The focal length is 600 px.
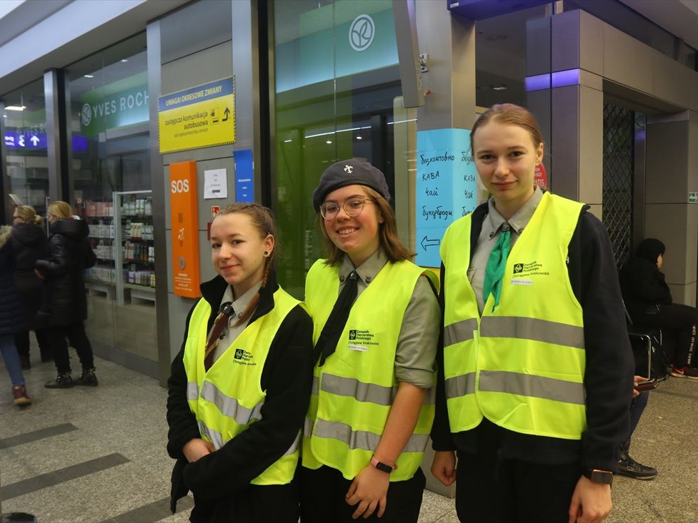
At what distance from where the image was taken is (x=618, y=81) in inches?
174

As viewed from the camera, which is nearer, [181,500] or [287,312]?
[287,312]

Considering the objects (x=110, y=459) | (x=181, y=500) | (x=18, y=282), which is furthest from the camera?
(x=18, y=282)

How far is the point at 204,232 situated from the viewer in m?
4.86

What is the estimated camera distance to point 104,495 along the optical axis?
3.22m

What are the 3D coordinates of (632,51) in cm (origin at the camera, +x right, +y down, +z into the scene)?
(221, -164, 461)

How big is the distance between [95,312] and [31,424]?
8.58ft

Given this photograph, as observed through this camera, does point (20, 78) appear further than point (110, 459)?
Yes

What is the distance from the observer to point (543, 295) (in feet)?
4.46

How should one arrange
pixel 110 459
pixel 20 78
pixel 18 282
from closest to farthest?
pixel 110 459 → pixel 18 282 → pixel 20 78

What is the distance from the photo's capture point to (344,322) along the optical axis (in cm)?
160

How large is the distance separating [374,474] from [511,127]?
0.91 metres

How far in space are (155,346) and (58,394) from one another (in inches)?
36.3

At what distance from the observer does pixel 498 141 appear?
139 cm

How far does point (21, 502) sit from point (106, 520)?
581mm

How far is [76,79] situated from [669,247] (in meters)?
6.84

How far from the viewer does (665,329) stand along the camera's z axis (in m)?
5.32

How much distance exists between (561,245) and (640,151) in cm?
541

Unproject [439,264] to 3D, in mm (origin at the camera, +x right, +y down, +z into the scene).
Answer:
(502, 16, 3282)

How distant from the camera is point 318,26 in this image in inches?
165

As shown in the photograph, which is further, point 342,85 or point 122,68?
point 122,68

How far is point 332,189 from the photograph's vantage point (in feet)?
5.26

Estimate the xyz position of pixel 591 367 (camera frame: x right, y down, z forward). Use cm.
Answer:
(55, 24, 134)
